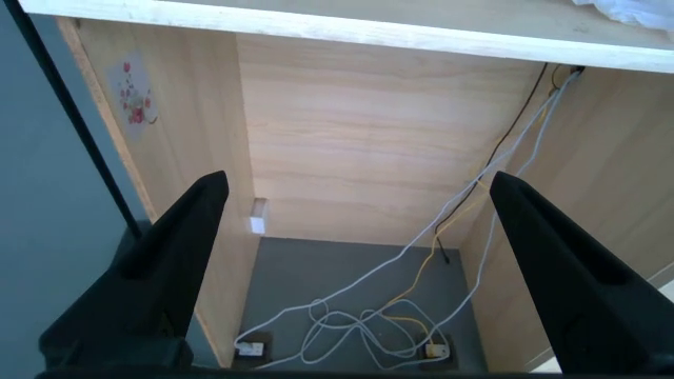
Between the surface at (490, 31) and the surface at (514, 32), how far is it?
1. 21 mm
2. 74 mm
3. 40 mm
1.
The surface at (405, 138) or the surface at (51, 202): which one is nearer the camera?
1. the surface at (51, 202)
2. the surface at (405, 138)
2.
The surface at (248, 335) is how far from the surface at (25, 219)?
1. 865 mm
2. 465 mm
1.
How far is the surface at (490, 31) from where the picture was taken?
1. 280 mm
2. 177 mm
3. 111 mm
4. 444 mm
1.
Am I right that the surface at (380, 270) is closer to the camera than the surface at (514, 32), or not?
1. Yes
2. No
2.
